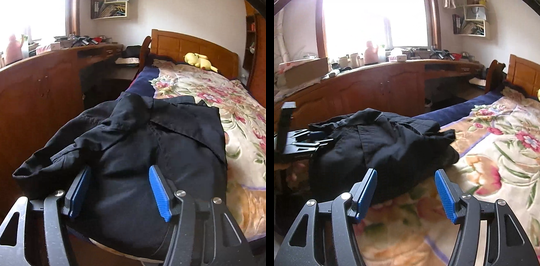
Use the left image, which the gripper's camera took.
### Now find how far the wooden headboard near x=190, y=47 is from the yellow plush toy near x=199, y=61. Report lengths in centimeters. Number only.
27.3

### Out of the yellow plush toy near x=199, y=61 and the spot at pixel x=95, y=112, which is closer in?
spot at pixel x=95, y=112

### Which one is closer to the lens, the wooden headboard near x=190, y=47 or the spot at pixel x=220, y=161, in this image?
spot at pixel x=220, y=161

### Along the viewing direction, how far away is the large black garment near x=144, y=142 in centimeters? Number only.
14.5

